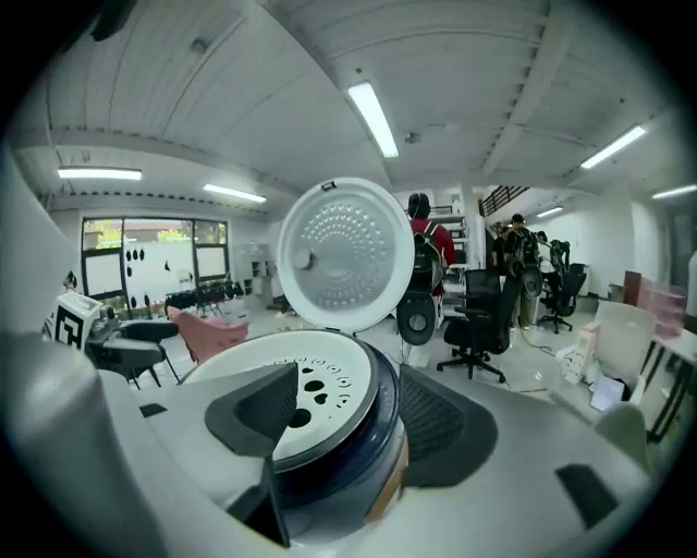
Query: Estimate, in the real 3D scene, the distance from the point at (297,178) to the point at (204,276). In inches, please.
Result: I get 126.2 in.
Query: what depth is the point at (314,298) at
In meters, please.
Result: Around 0.307 m.
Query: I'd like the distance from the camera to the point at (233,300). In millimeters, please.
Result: I'd say 3293 mm.
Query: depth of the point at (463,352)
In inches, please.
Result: Around 56.9 in.
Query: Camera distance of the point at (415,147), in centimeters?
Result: Roughly 200.9 cm.
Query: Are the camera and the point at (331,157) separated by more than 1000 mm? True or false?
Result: True.
